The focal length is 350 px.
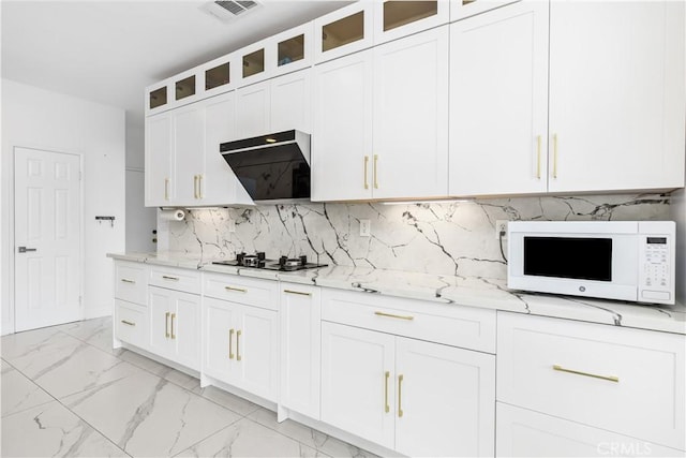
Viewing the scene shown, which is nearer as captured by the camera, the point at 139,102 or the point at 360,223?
the point at 360,223

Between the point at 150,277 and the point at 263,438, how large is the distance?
173cm

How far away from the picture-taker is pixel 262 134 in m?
2.62

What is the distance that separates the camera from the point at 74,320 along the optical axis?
14.1 feet

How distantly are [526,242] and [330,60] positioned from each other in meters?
1.58

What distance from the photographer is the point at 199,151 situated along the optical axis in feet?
9.98

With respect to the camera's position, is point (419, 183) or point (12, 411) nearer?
point (419, 183)

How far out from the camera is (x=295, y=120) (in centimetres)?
241

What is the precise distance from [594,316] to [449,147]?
3.24ft

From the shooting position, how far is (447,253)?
86.1 inches

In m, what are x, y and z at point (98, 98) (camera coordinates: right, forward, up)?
(-2.96, 4.30, 1.58)

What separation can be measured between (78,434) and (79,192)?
3.26m

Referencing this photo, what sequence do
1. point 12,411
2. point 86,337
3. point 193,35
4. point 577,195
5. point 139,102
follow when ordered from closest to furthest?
point 577,195, point 12,411, point 193,35, point 86,337, point 139,102

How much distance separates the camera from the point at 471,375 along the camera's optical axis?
1529 mm

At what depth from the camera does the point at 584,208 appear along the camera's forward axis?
1827 millimetres

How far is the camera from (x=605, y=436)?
1.28 m

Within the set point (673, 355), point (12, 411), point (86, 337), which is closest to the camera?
point (673, 355)

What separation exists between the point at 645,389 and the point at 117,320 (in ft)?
12.7

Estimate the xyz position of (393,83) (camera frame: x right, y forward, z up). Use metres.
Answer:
(0.29, 2.00, 0.82)

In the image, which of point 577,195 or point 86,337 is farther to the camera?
point 86,337

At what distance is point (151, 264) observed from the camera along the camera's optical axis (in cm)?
299

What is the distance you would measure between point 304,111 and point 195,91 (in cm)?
130

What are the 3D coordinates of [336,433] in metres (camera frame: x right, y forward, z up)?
(-0.04, 2.01, -1.16)
